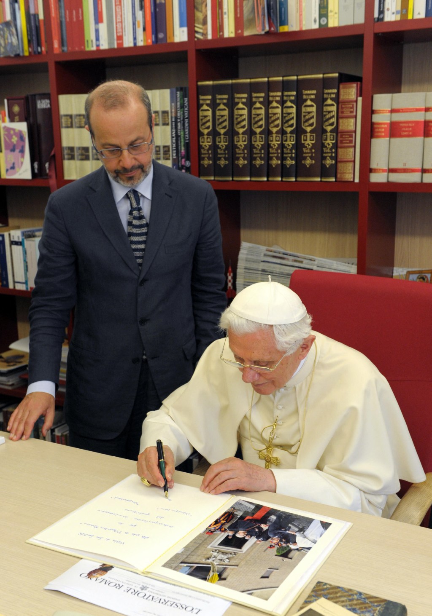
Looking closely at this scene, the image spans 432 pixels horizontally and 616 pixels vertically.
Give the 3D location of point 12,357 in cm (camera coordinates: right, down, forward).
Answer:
(-112, 27, 352)

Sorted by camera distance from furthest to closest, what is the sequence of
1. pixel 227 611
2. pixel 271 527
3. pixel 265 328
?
1. pixel 265 328
2. pixel 271 527
3. pixel 227 611

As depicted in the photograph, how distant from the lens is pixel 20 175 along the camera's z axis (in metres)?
3.05

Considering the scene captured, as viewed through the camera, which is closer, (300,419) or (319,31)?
(300,419)

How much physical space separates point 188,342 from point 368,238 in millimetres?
794

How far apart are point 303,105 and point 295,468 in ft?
4.51

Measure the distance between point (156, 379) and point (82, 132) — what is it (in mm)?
1303

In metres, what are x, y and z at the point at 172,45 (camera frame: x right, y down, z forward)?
(-0.17, -1.05, 2.54)

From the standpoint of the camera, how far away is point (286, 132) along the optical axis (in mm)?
2416

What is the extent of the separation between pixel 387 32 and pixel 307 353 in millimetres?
1231

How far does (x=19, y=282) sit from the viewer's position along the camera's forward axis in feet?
10.6

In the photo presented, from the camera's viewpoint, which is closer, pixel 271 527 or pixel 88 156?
pixel 271 527

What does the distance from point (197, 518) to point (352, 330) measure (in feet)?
2.56

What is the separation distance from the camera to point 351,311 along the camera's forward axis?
70.9 inches

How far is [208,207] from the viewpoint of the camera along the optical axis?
2.16 m

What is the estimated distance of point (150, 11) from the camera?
2.55m

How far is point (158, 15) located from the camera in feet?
8.35

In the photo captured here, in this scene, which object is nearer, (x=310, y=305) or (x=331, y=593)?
(x=331, y=593)

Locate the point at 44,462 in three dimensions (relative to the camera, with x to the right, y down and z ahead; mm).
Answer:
(-415, 375, 1541)

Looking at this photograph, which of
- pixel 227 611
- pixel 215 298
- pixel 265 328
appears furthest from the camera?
pixel 215 298

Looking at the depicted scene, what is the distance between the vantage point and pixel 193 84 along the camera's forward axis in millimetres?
2531

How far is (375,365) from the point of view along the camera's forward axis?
1.79 metres

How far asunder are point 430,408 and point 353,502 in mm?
401
